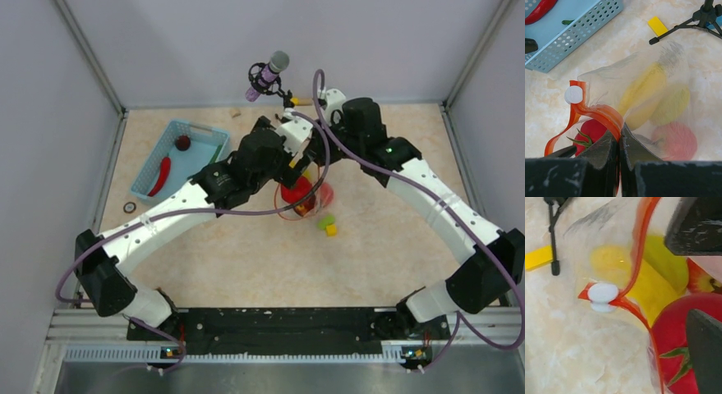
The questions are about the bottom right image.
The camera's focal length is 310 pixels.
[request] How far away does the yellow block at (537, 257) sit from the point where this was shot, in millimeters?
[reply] 456 mm
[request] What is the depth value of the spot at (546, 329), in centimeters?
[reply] 44 cm
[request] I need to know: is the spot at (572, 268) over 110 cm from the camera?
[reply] no
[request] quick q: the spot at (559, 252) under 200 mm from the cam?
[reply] no
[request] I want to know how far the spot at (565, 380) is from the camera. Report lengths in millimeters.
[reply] 423 mm
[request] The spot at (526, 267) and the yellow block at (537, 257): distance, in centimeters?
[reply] 2 cm
